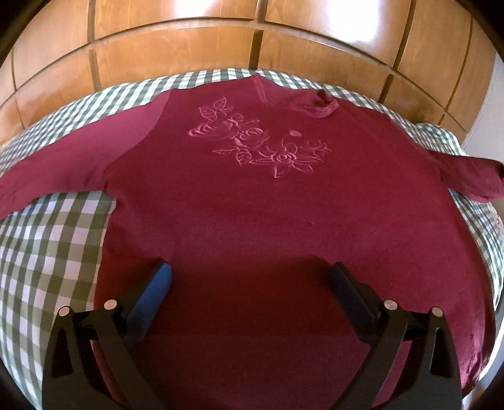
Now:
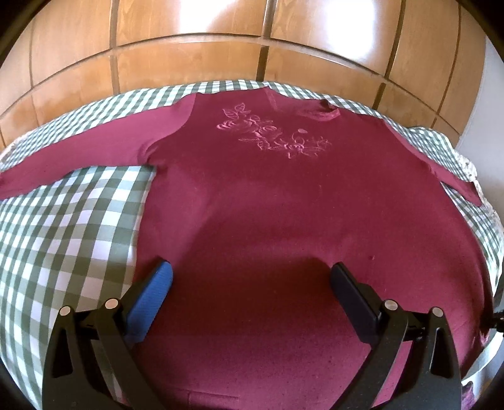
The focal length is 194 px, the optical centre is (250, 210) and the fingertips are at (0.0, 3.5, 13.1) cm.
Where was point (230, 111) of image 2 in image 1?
[208, 109]
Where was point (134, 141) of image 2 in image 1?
[99, 155]
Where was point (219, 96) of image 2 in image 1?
[199, 90]
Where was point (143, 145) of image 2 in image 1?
[106, 162]
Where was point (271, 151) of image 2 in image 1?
[253, 165]
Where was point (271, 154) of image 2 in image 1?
[253, 168]
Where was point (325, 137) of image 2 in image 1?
[323, 140]
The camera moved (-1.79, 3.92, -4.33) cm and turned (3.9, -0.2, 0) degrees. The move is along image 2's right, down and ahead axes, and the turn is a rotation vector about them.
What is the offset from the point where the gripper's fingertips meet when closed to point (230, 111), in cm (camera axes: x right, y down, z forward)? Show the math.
In image 1: (208, 109)
Lens distortion: too large to triangulate
Depth ≈ 21.8 cm
Right of the camera ≈ -2.5 cm
Down from the camera ≈ -12.4 cm
Offset = (right, down, depth) − fingertips = (-2.5, -12.4, 21.8) − (0.0, 3.5, 13.1) = (-2.5, -15.9, 8.7) cm
If I closed now, would that point be between the fingertips? no
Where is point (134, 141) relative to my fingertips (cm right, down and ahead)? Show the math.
In image 1: (99, 155)
Lens distortion: too large to triangulate
Depth ≈ 18.3 cm
Right of the camera ≈ -13.3 cm
Down from the camera ≈ -8.0 cm
Offset = (right, down, depth) − fingertips = (-13.3, -8.0, 18.3) − (0.0, 3.5, 13.1) = (-13.3, -11.5, 5.2) cm
If I closed now, would that point be between the fingertips? no
